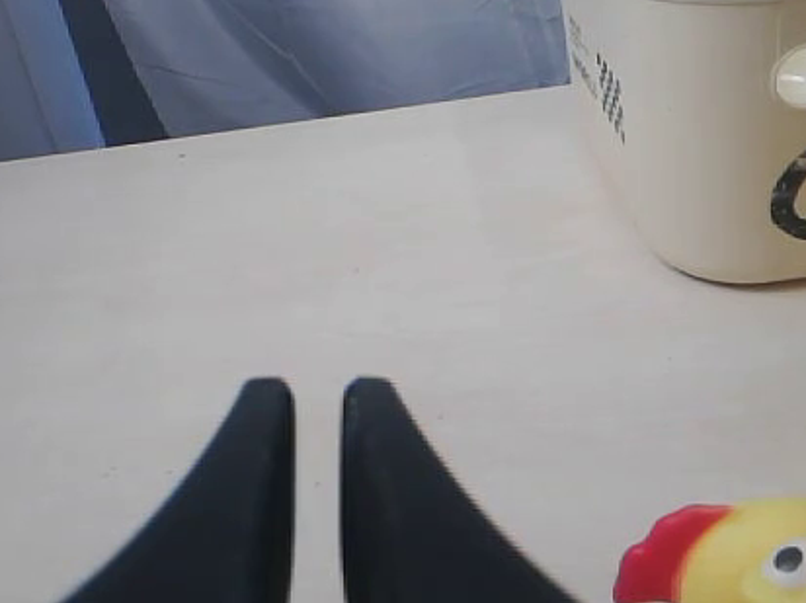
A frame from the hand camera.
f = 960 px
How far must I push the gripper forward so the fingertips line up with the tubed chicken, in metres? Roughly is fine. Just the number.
0.08

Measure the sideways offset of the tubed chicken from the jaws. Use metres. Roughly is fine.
right 0.12

